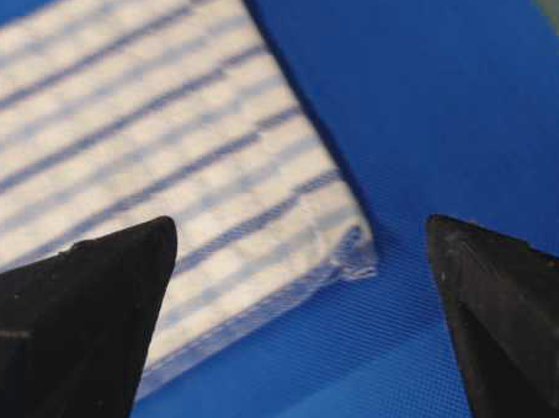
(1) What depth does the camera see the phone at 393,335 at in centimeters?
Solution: not in frame
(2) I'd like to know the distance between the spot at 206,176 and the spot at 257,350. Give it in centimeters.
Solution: approx. 6.0 cm
